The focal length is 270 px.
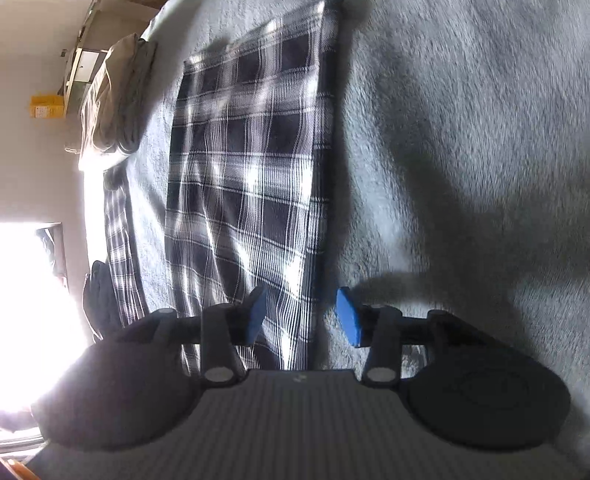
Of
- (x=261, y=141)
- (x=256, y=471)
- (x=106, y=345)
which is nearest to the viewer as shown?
(x=256, y=471)

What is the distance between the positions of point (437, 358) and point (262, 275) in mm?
158

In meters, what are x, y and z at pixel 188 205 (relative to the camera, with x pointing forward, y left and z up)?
(0.273, 0.120, 0.049)

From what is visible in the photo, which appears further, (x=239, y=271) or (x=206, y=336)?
(x=239, y=271)

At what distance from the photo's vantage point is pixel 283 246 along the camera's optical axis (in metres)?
0.189

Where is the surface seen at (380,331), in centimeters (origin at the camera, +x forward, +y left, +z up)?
(8.4, -2.6, -2.6)

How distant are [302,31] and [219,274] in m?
0.218

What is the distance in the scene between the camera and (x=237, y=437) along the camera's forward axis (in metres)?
0.042

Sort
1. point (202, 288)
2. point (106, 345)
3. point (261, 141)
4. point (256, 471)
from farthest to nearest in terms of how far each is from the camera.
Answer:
point (202, 288), point (261, 141), point (106, 345), point (256, 471)

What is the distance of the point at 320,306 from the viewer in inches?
7.24

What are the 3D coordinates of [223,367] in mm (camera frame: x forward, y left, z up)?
(63, 19, -29)

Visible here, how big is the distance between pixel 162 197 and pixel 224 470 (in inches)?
14.57

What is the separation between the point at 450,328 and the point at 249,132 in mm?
192

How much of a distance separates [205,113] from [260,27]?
10.3cm

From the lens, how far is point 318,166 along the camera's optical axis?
162mm

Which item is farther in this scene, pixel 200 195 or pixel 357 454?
pixel 200 195

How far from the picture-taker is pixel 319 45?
146 mm

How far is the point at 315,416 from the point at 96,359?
59 millimetres

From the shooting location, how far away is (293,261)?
0.185 metres

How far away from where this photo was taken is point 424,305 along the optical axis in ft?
0.446

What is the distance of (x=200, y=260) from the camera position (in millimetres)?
270

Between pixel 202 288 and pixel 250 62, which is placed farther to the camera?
pixel 202 288

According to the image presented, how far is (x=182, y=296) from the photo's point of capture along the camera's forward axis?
311mm
